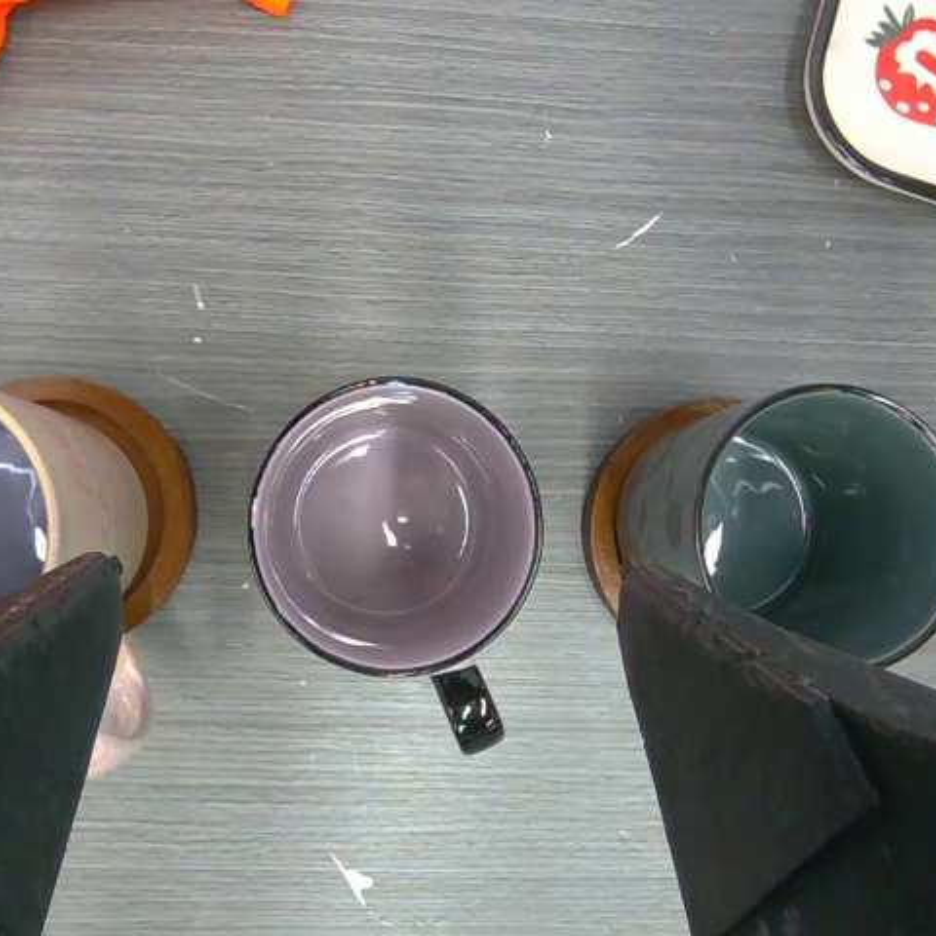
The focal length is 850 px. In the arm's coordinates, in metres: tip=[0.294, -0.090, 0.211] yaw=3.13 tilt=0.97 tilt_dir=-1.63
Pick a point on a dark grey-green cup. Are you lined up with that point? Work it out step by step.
Dark grey-green cup: pixel (792, 502)
Spot straight below the gripper: (341, 562)
Error right in the image ≈ 0.185 m
Error up in the image ≈ 0.024 m
Image right, in the arm's axes = (cos(yaw), sin(yaw)) = (cos(3.13), sin(3.13)) = (-1.000, 0.012)
Image up, in the arm's axes = (-sin(yaw), cos(yaw)) = (-0.012, -1.000)
Move = error right * image right + error up * image up = 0.185 * (-1.000, 0.012) + 0.024 * (-0.012, -1.000) = (-0.185, -0.022) m
Goal = tip + move = (0.294, -0.090) + (-0.185, -0.022) = (0.109, -0.112) m
Length of the move = sqrt((-0.185)^2 + (-0.022)^2) = 0.186 m
Lined up (within 0.02 m)? 0.186 >= 0.02, so no
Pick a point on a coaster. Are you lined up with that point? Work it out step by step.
Coaster: pixel (172, 515)
Spot straight below the gripper: (341, 562)
Error right in the image ≈ -0.066 m
Error up in the image ≈ 0.017 m
Image right, in the arm's axes = (cos(yaw), sin(yaw)) = (cos(3.13), sin(3.13)) = (-1.000, 0.012)
Image up, in the arm's axes = (-sin(yaw), cos(yaw)) = (-0.012, -1.000)
Move = error right * image right + error up * image up = -0.066 * (-1.000, 0.012) + 0.017 * (-0.012, -1.000) = (0.066, -0.018) m
Goal = tip + move = (0.294, -0.090) + (0.066, -0.018) = (0.360, -0.108) m
Length of the move = sqrt(0.066^2 + (-0.018)^2) = 0.068 m
Lined up (within 0.02 m)? 0.068 >= 0.02, so no
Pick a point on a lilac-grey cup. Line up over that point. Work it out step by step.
Lilac-grey cup: pixel (396, 517)
Spot straight below the gripper: (341, 562)
Error right in the image ≈ 0.022 m
Error up in the image ≈ 0.017 m
Image right, in the arm's axes = (cos(yaw), sin(yaw)) = (cos(3.13), sin(3.13)) = (-1.000, 0.012)
Image up, in the arm's axes = (-sin(yaw), cos(yaw)) = (-0.012, -1.000)
Move = error right * image right + error up * image up = 0.022 * (-1.000, 0.012) + 0.017 * (-0.012, -1.000) = (-0.022, -0.017) m
Goal = tip + move = (0.294, -0.090) + (-0.022, -0.017) = (0.272, -0.107) m
Length of the move = sqrt((-0.022)^2 + (-0.017)^2) = 0.028 m
Lined up to begin with (within 0.02 m)? 0.028 >= 0.02, so no
